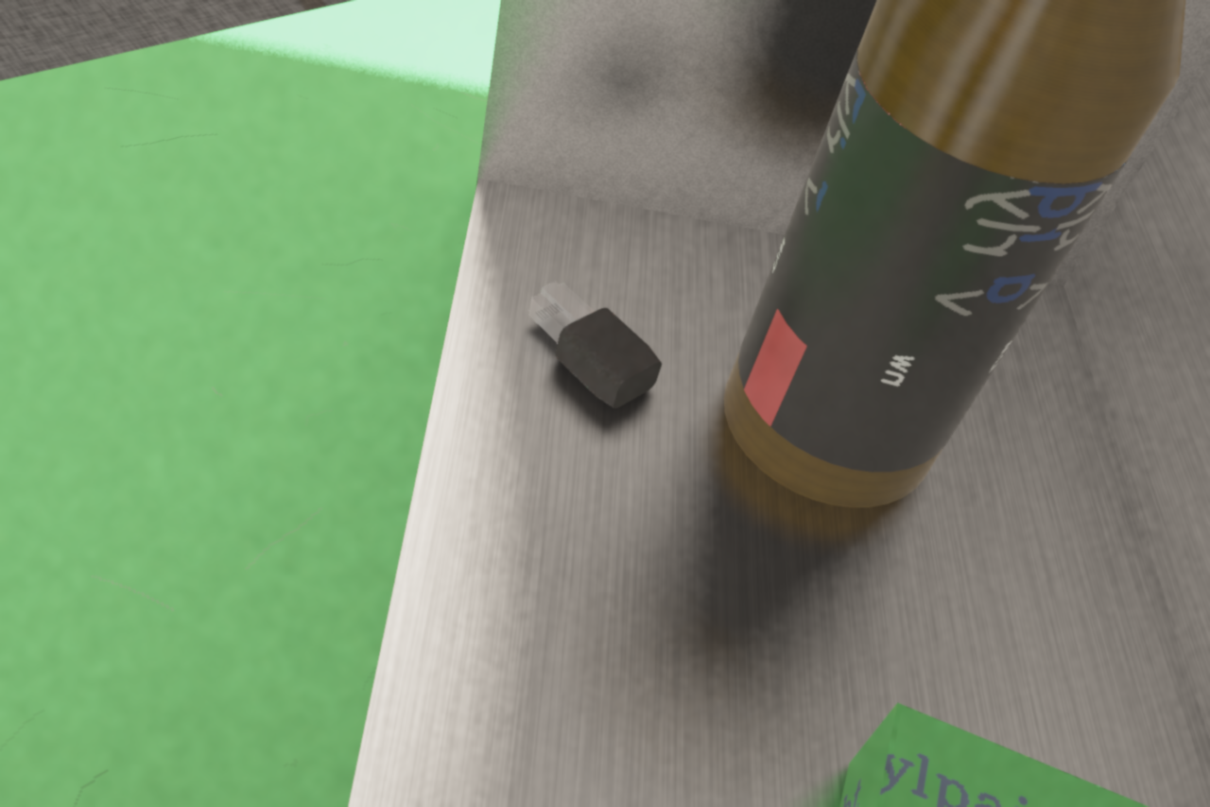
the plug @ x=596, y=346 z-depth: 0.301 m
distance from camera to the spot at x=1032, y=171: 0.219 m
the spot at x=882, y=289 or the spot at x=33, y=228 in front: the spot at x=882, y=289
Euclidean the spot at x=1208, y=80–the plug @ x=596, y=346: 0.183 m
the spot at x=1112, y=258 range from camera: 0.351 m
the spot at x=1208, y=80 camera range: 0.316 m
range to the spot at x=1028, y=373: 0.346 m
